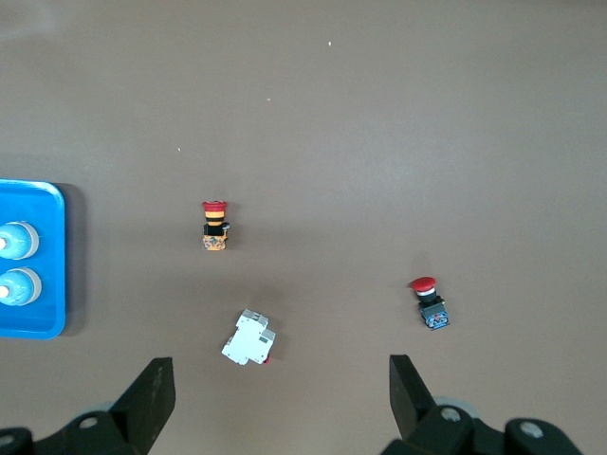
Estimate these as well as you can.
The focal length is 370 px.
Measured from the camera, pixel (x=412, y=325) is 610 mm away.
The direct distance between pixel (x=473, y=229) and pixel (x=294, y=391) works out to 406 mm.
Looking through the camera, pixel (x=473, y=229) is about 589 mm away.
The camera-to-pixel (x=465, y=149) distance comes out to 577 mm.
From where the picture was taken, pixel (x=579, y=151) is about 568 mm away.
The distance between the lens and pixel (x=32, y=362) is 648 mm.
